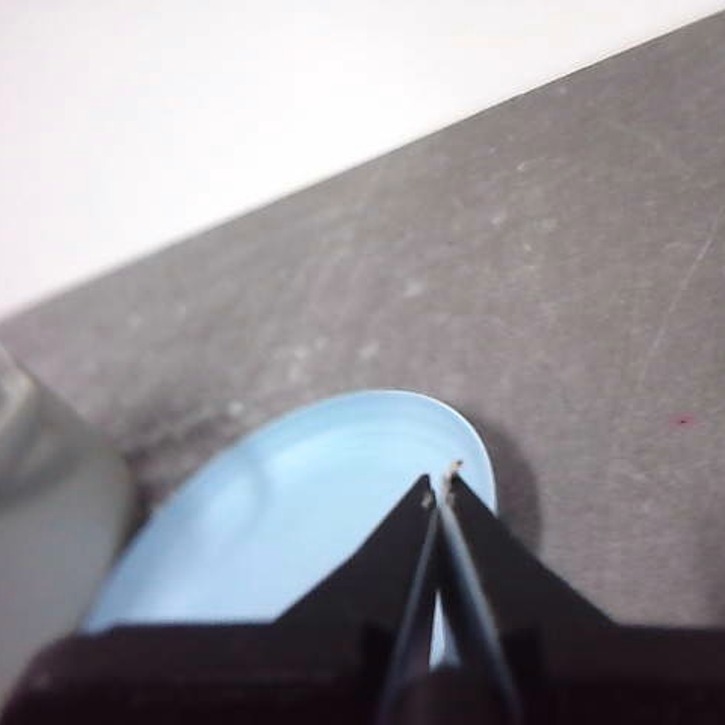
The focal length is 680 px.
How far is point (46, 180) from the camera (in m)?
0.846
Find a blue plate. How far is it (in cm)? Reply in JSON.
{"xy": [287, 502], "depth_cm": 35.2}
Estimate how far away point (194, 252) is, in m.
0.798
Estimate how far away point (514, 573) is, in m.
0.091
